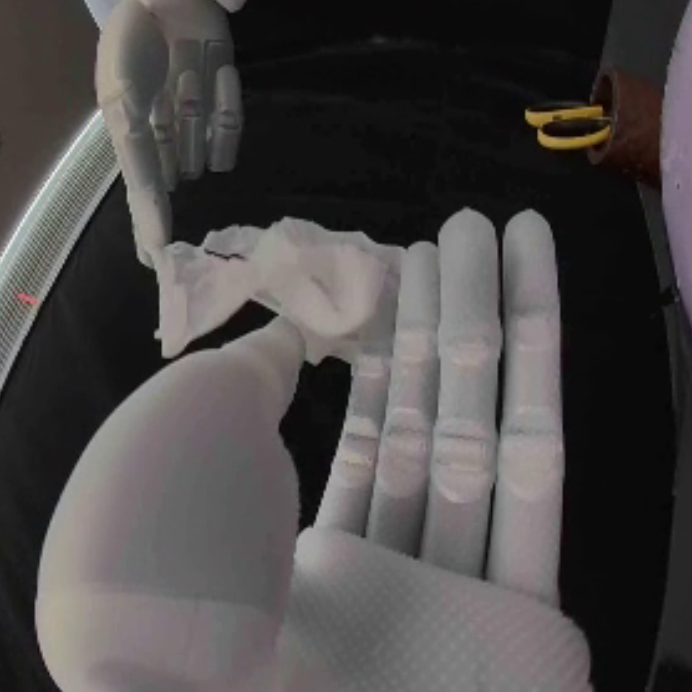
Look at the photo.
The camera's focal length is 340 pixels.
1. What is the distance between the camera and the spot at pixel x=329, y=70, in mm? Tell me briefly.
The depth is 1020 millimeters.
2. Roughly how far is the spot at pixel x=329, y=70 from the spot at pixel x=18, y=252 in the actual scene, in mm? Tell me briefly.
roughly 1275 millimeters
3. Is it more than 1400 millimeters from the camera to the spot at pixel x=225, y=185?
No
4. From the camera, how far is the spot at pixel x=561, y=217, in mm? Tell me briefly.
It's 681 millimeters away.
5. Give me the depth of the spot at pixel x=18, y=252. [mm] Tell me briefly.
Roughly 870 millimeters from the viewpoint.
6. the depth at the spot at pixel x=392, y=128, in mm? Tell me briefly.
871 millimeters, roughly.
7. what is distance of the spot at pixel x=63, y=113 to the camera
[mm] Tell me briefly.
890 millimeters, roughly.
